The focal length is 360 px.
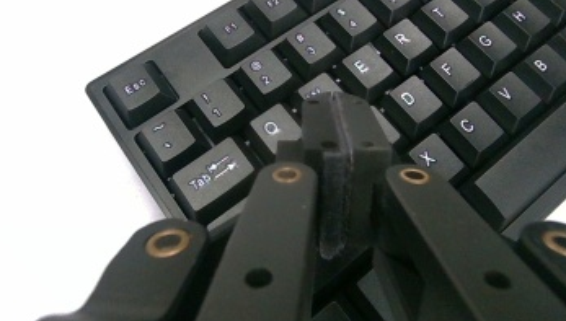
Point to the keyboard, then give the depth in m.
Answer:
(418, 59), 0.120 m

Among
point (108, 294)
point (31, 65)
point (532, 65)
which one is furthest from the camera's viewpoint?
point (31, 65)

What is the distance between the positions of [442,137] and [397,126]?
15 millimetres

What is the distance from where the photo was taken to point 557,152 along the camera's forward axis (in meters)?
0.11

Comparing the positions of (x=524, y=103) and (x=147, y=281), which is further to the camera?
(x=524, y=103)

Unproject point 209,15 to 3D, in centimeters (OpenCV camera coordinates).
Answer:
(-2.7, -5.4, 13.2)

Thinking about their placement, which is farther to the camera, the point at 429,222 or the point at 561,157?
the point at 561,157

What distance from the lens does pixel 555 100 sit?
0.12m

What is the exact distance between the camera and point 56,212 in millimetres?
126

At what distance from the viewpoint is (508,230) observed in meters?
0.10

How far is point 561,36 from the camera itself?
0.392 ft

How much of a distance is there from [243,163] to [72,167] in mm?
68

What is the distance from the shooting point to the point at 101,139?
13.5cm

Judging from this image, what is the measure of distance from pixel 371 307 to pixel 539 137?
7.7 centimetres

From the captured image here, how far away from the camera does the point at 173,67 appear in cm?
12.5

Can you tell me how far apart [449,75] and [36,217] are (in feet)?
0.49

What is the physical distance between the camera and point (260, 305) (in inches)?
1.95

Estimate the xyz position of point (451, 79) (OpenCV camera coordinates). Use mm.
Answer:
(57, -28, 115)
